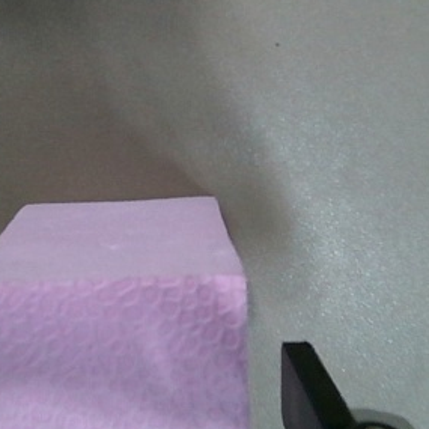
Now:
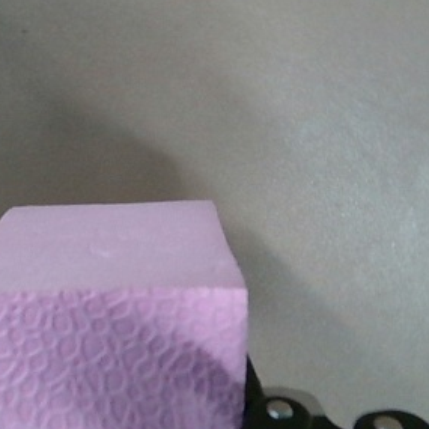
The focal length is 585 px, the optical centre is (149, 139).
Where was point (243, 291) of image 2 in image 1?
moved
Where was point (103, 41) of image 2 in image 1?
[359, 87]
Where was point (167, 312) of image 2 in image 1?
moved
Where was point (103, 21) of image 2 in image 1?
[368, 65]
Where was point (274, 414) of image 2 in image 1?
on the gripper
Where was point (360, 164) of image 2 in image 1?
out of view
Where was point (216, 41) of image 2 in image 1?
out of view
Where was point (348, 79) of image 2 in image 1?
out of view
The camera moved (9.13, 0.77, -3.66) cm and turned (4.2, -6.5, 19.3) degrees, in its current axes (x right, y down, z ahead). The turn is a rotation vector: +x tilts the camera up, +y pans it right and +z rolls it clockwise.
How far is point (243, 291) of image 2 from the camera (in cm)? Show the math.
In image 1: it moved, so can't triangulate
Estimated depth ≈ 10.7 cm
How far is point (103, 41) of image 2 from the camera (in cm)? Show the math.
In image 1: (359, 87)
Lens distortion: small
With the camera's turn undone = (359, 87) rotated by (-4.2, 6.5, -19.3) degrees = (411, 48)
Disparity in x = 411 − 103 = 308 px
Pixels from centre = 411 − 149 = 262 px
Depth = (focal length × move right − pixels from centre × move ahead) ÷ disparity = (585 × 9.13 − 262 × (-3.66)) ÷ 308 = (5341.05 − (-958.92)) ÷ 308 = 6299.97 ÷ 308 = 20.5 cm
